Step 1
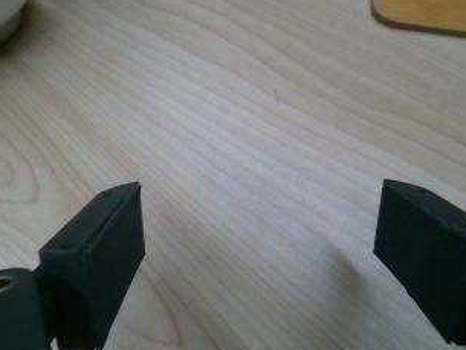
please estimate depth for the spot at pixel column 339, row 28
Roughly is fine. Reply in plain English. Measured from the camera, the spot at pixel column 339, row 28 is 175 millimetres away.
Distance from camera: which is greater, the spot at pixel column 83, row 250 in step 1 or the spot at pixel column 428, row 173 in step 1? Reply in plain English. In terms of distance to the camera, between the spot at pixel column 83, row 250 in step 1 and the spot at pixel column 428, row 173 in step 1 the larger belongs to the spot at pixel column 428, row 173 in step 1.
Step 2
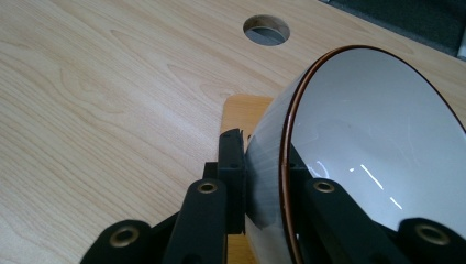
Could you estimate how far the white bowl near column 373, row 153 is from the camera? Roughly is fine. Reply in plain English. From where the picture was taken, the white bowl near column 373, row 153 is about 136 millimetres away.
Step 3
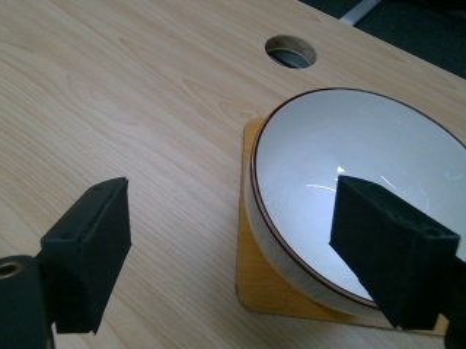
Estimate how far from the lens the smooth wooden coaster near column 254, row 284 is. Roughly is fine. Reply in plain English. By my estimate, the smooth wooden coaster near column 254, row 284 is 179 millimetres from the camera.
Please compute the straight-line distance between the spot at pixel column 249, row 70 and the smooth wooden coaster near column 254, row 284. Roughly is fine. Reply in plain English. The vector from the spot at pixel column 249, row 70 to the smooth wooden coaster near column 254, row 284 has a length of 182 millimetres.
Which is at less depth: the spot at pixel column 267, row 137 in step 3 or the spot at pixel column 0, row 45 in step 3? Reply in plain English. Between the spot at pixel column 267, row 137 in step 3 and the spot at pixel column 0, row 45 in step 3, the one more in the foreground is the spot at pixel column 267, row 137 in step 3.
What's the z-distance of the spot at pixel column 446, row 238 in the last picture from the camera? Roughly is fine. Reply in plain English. The spot at pixel column 446, row 238 in the last picture sits 70 millimetres from the camera.
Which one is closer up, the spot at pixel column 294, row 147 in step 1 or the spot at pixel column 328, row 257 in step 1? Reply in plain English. Of the spot at pixel column 294, row 147 in step 1 and the spot at pixel column 328, row 257 in step 1, the shallower in depth is the spot at pixel column 328, row 257 in step 1.
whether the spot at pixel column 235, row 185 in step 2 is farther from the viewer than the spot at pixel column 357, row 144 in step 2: No.
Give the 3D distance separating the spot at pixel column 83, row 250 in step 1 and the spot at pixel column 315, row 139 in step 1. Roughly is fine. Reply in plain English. The real-world distance between the spot at pixel column 83, row 250 in step 1 and the spot at pixel column 315, row 139 in step 1 is approximately 102 millimetres.
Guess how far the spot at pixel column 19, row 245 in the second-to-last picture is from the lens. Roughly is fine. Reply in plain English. From where the picture was taken, the spot at pixel column 19, row 245 in the second-to-last picture is about 142 millimetres away.
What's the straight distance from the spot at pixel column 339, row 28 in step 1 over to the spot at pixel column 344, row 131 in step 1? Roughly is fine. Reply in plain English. Straight-line distance, the spot at pixel column 339, row 28 in step 1 to the spot at pixel column 344, row 131 in step 1: 70 millimetres.
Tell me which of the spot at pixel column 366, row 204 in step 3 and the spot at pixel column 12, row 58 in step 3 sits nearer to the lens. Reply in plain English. In the comparison between the spot at pixel column 366, row 204 in step 3 and the spot at pixel column 12, row 58 in step 3, the closer to the camera is the spot at pixel column 366, row 204 in step 3.
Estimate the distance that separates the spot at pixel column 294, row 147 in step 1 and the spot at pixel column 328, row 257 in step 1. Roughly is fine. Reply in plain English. A straight line from the spot at pixel column 294, row 147 in step 1 to the spot at pixel column 328, row 257 in step 1 would be 46 millimetres long.
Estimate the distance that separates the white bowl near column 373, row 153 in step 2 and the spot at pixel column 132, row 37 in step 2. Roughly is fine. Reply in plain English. distance from the white bowl near column 373, row 153 in step 2 to the spot at pixel column 132, row 37 in step 2 is roughly 228 millimetres
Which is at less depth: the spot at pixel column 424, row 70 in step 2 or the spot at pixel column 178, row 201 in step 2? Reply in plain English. Looking at the spot at pixel column 424, row 70 in step 2 and the spot at pixel column 178, row 201 in step 2, the camera sits closer to the spot at pixel column 178, row 201 in step 2.
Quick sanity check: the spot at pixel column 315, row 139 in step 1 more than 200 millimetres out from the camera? No.
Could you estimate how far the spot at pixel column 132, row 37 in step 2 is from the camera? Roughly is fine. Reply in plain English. From the lens, the spot at pixel column 132, row 37 in step 2 is about 232 millimetres away.
